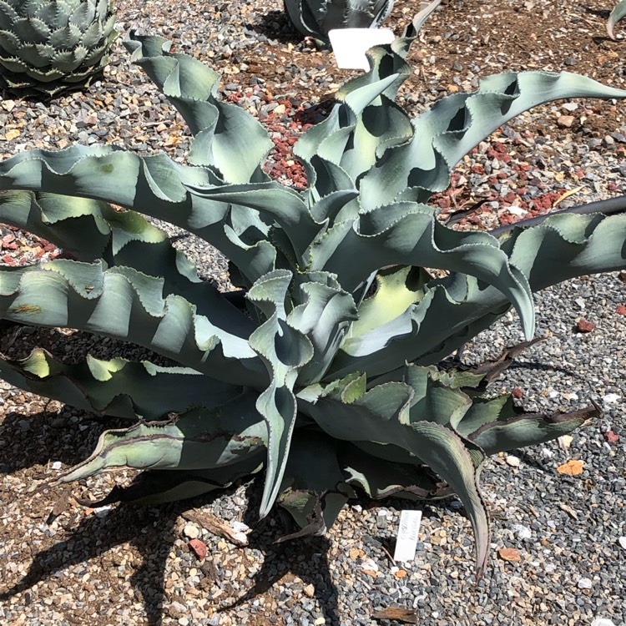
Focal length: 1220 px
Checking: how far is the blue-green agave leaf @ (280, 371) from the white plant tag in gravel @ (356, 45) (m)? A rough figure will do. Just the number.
1.1
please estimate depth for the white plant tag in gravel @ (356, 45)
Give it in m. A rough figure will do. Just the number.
2.5
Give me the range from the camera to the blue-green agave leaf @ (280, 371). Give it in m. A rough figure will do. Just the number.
1.6
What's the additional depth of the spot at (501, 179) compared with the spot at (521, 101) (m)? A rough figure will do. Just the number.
0.7
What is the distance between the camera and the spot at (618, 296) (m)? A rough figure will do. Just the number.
2.1
